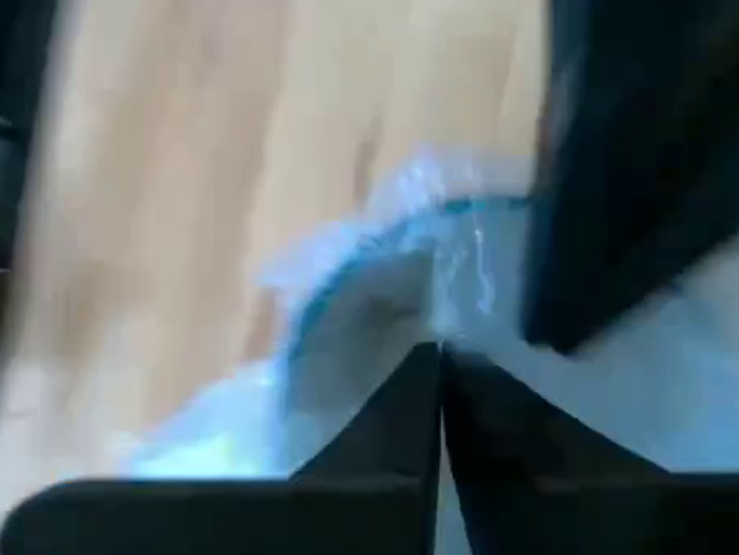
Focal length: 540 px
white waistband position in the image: not in view
